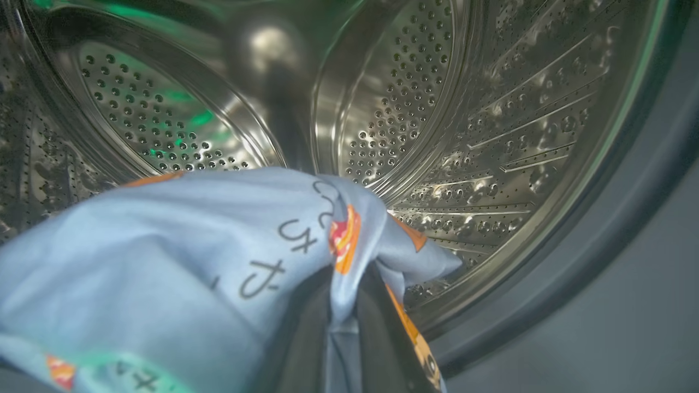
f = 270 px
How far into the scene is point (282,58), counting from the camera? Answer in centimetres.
30.0 centimetres.
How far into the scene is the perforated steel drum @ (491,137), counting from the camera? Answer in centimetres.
31.4 centimetres.
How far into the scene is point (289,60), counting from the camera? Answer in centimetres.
30.3 centimetres.
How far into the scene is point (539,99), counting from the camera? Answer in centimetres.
25.7 centimetres.
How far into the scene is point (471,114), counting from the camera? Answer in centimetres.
35.1 centimetres.
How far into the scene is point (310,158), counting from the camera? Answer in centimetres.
37.9 centimetres.
